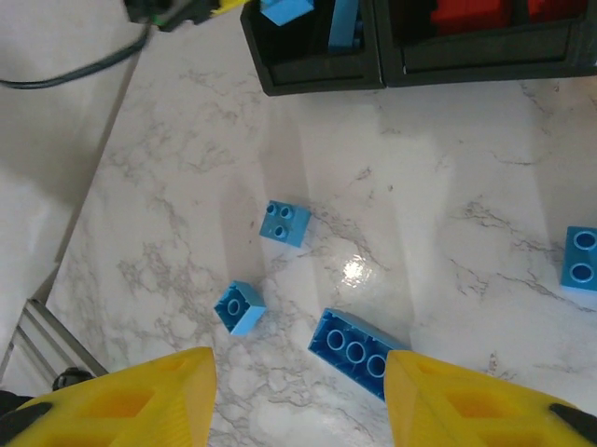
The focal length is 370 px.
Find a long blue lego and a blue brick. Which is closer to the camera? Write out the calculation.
Long blue lego: at (359, 352), depth ≈ 23.6 cm
Blue brick: at (343, 23), depth ≈ 28.9 cm
Depths: 23.6 < 28.9
Closer: long blue lego
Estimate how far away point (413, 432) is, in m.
0.071
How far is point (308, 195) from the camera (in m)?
0.313
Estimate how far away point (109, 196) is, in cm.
52.2
